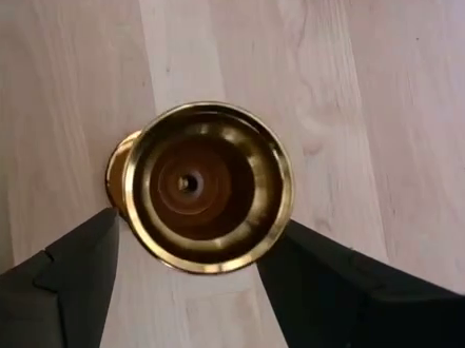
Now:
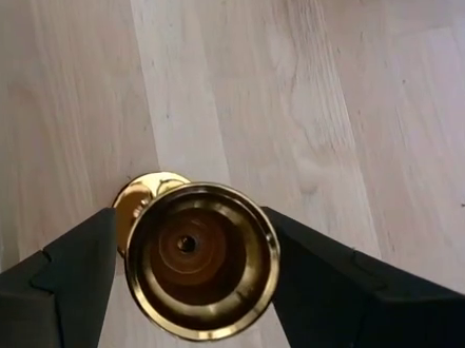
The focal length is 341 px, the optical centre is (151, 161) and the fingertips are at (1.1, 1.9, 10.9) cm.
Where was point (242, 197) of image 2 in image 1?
[251, 117]
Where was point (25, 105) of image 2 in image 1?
[17, 54]
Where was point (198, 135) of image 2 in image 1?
[199, 91]
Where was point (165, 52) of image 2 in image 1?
out of view
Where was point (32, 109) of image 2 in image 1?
[24, 59]
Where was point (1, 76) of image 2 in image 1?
out of view
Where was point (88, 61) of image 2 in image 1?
[84, 7]
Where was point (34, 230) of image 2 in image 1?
[28, 182]
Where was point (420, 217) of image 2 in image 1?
[423, 180]
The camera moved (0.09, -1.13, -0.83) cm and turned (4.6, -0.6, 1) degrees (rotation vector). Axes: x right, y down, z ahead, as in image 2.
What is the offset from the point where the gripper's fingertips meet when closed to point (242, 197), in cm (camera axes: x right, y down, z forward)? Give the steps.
Match in image 1: (251, 117)
Lens distortion: small
Corrected for the turn = (251, 117) rotated by (-4.6, 0.6, -1) degrees = (254, 143)
Parallax in y = 143 - 197 = -54 px
Pixels from centre = 143 - 161 = -18 px
Depth = (focal length * move down - pixels from centre * move ahead) / parallax = (341 * (-1.13) - (-18) * (-0.83)) / (-54) = (-385.33 - 14.94) / (-54) = -400.27 / (-54) = 7.4 cm
Right of the camera = (x - centre x) * depth / focal length = (242 - 151) * 7.4 / 341 = 2.0 cm
Down from the camera = (y - centre y) * depth / focal length = (197 - 161) * 7.4 / 341 = 0.8 cm
Offset = (right, down, depth) - fingertips = (2.0, 0.8, 7.4) - (1.1, 1.9, 10.9) = (0.9, -1.1, -3.5) cm
Between the fingers? no
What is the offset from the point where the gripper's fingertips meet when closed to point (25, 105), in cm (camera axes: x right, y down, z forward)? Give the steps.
Match in image 1: (17, 54)
Lens distortion: small
Corrected for the turn = (17, 54) rotated by (-4.6, 0.6, -1) degrees = (22, 86)
Parallax in y = 86 - 105 = -19 px
Pixels from centre = 86 - 161 = -75 px
Depth = (focal length * move down - pixels from centre * move ahead) / parallax = (341 * (-1.13) - (-75) * (-0.83)) / (-19) = (-385.33 - 62.25) / (-19) = -447.58 / (-19) = 23.6 cm
Right of the camera = (x - centre x) * depth / focal length = (25 - 151) * 23.6 / 341 = -8.7 cm
Down from the camera = (y - centre y) * depth / focal length = (105 - 161) * 23.6 / 341 = -3.9 cm
Offset = (right, down, depth) - fingertips = (-8.7, -3.9, 23.6) - (1.1, 1.9, 10.9) = (-9.8, -5.8, 12.7) cm
Between the fingers? no
